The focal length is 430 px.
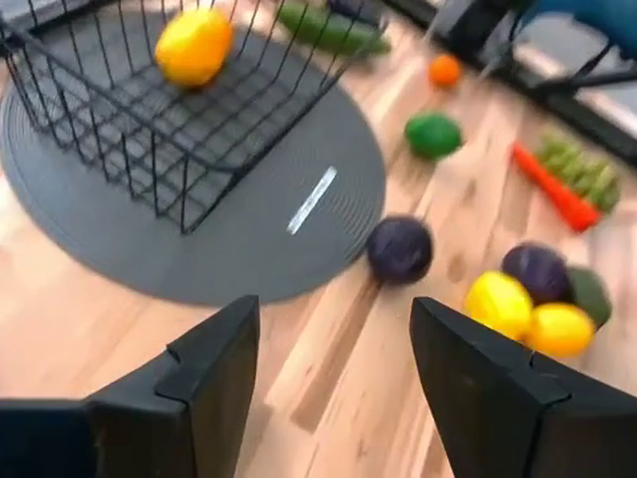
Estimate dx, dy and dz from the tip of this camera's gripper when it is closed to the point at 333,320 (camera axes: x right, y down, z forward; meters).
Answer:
(0.006, 0.049, 0.257)

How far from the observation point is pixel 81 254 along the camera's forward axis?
315mm

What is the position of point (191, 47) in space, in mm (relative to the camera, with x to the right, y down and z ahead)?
(-123, -185, 411)

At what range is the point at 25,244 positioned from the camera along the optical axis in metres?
0.305

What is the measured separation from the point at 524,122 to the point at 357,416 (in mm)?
532

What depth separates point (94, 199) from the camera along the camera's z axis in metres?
0.341

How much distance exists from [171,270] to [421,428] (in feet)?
0.775

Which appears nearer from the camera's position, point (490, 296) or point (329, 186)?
point (490, 296)

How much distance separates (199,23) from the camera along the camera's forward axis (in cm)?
41.8

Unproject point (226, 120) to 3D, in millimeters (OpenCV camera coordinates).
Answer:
(-95, -121, 437)

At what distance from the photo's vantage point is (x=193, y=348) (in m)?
0.074

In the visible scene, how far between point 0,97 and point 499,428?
0.446 metres

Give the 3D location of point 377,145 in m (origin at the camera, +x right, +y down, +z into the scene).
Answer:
(0.068, -0.109, 0.504)

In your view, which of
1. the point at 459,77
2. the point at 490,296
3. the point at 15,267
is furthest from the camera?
the point at 459,77

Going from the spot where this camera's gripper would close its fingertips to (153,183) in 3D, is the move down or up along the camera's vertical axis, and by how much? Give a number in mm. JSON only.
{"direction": "up", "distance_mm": 68}

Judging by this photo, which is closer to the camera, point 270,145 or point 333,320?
point 333,320

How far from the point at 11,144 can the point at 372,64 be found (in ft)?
1.448

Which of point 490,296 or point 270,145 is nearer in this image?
point 490,296

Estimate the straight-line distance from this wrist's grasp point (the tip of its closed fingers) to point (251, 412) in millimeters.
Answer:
227

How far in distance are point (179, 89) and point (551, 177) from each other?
1.561ft

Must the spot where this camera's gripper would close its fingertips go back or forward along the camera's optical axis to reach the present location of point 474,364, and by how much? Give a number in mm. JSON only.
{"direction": "back", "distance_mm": 34}

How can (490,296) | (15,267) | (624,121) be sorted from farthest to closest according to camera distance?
1. (624,121)
2. (490,296)
3. (15,267)

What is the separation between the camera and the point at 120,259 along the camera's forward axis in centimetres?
32.4

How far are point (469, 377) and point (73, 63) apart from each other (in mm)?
463

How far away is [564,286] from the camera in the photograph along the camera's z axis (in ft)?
1.400

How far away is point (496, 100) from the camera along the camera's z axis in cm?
66.1

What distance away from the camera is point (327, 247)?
1.317 ft
